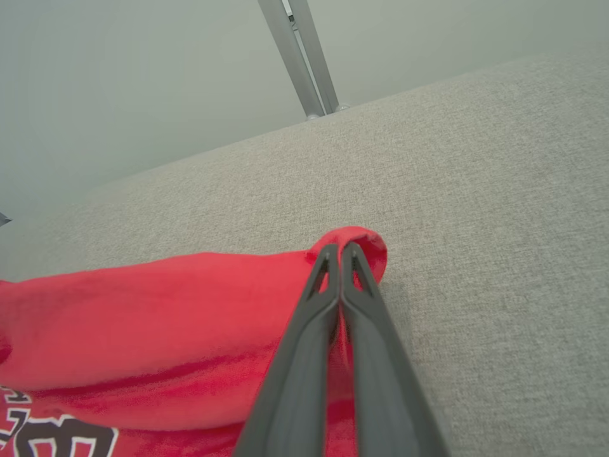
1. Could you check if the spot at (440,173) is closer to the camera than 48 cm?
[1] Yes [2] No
1
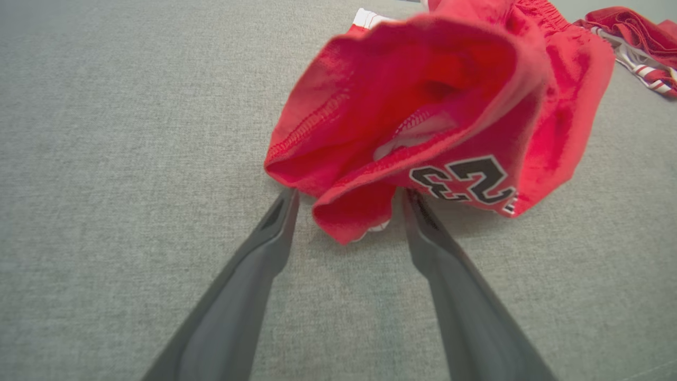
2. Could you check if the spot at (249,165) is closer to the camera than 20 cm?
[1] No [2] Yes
2
